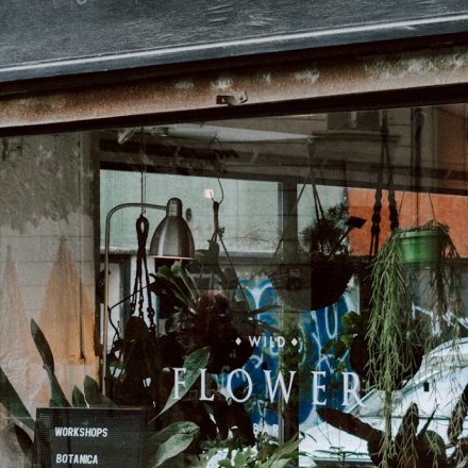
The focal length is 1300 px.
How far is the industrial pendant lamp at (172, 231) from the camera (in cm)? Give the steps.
Edge pixels: (172, 197), (172, 261)
Physical size ≈ 23.1 cm
Size in the image = 261 - 197 = 64 px
Depth = focal length × physical size / size in the image = 1300 × 23.1 / 64 = 469.2 cm
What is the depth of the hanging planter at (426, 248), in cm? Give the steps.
Edge pixels: (399, 255), (450, 239)
Physical size ≈ 17.1 cm
Size in the image = √((450 - 399)² + (255 - 239)²) = 53 px
Depth = focal length × physical size / size in the image = 1300 × 17.1 / 53 = 419.4 cm
